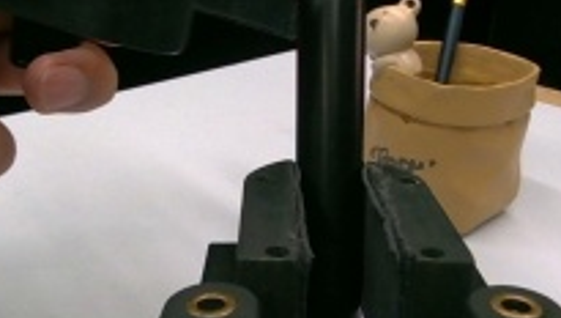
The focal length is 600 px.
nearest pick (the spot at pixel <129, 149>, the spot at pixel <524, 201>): The spot at pixel <524, 201>.
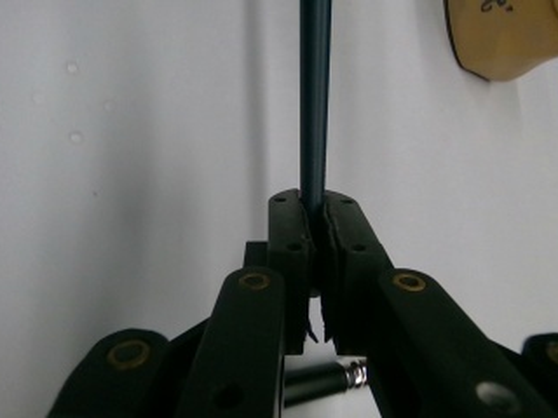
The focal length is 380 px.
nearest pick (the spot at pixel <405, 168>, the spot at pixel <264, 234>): The spot at pixel <264, 234>.
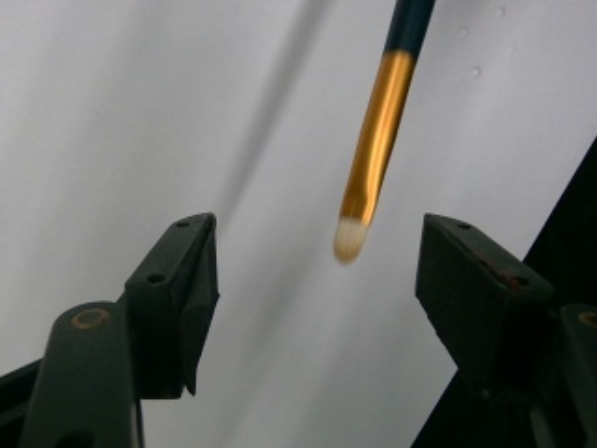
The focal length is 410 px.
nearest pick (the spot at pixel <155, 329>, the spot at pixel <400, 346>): The spot at pixel <155, 329>.
